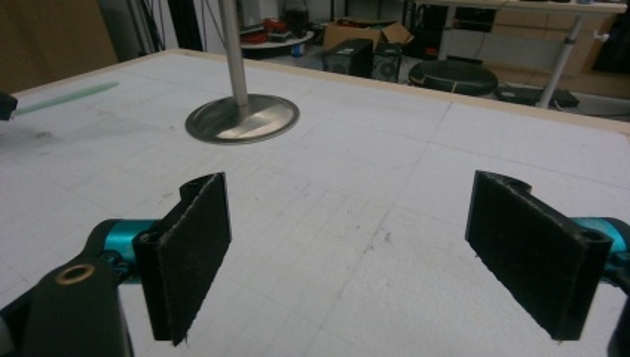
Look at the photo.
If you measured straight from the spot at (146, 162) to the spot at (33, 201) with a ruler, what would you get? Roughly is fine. 10 cm
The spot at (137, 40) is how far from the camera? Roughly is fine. 224 cm
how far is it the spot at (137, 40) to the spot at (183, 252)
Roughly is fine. 267 cm
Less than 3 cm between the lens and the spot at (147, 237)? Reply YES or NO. NO
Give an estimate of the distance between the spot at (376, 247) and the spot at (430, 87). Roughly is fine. 105 cm
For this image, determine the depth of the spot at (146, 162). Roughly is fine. 34 cm
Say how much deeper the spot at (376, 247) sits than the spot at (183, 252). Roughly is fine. 17 cm
